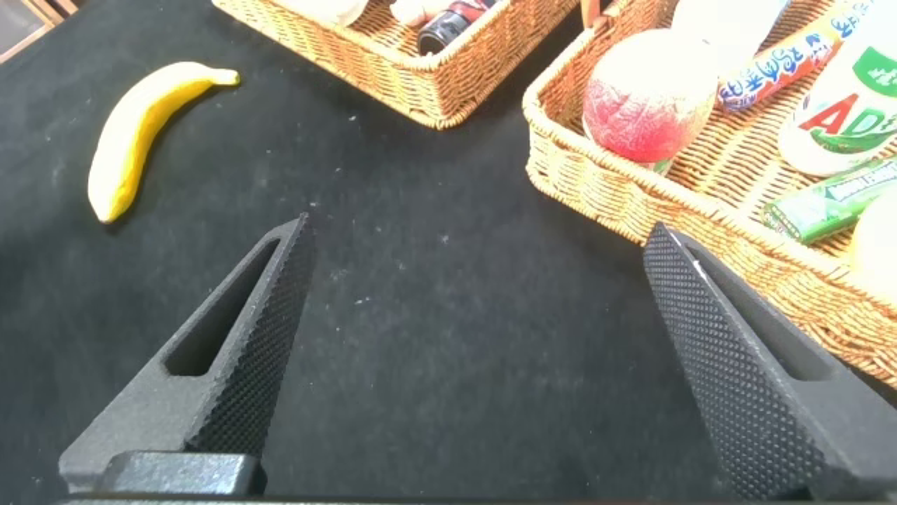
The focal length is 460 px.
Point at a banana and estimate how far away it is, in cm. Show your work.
Pixel: (182, 79)
Edges: (88, 193), (202, 64)
Size in pixels = sqrt((202 - 88)^2 + (193 - 64)^2) = 172 px
True size: about 16.3 cm
Depth = focal length * true size / size in pixels = 460 * 16.3 / 172 = 43.6 cm
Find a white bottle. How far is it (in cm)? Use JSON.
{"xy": [838, 131], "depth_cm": 25.4}
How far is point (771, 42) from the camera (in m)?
0.34
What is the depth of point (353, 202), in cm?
36.1
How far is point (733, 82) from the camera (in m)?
0.30
